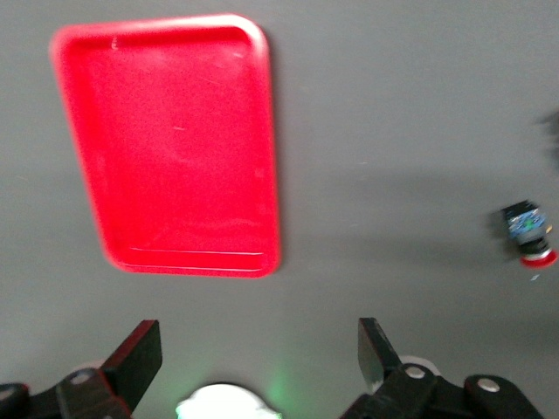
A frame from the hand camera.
### Is it point [403, 129] or point [24, 280] that's farther from the camera?
point [24, 280]

### What's the depth of point [492, 367] in this frame?
0.514 m

### Estimate the distance that separates point [445, 93] and point [24, 280].
0.726 m

### Can you tell if point [445, 93] is more than 0.2 m away from the camera?
yes

### how far point [492, 367] from point [375, 160]
0.377 m

### Tell me how far into the scene point [341, 70] sits, measured from the camera.
0.394 m

